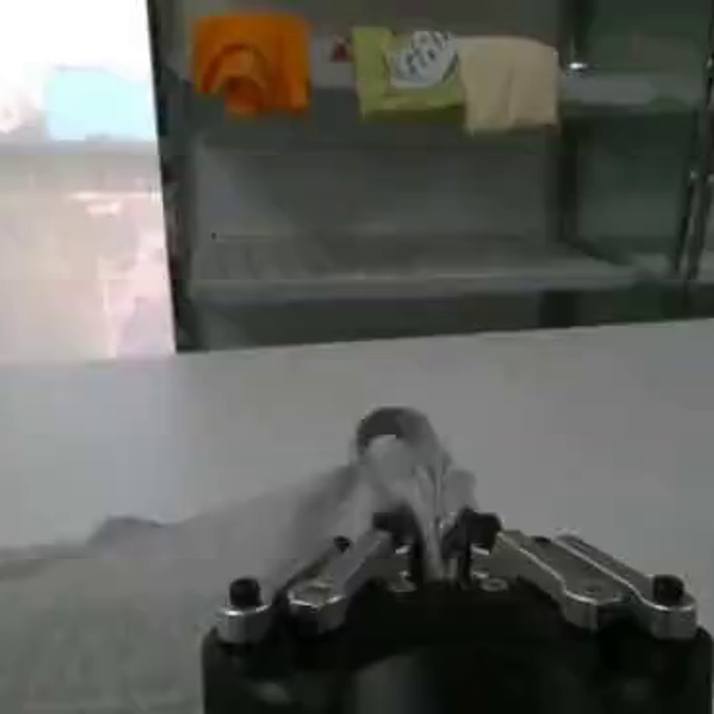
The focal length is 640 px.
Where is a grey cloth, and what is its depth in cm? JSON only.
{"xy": [57, 627], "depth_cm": 25.7}
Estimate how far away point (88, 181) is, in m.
1.514
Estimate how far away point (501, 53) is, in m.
1.129
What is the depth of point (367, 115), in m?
1.078
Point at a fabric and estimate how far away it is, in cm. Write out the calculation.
Position in the image: (251, 45)
Endpoints: (193, 64), (309, 64)
Apparent span = 309 - 193 = 116 px
Actual span ≈ 18.2 cm
Distance = focal length × actual span / apparent span = 640 × 18.2 / 116 = 100.4 cm
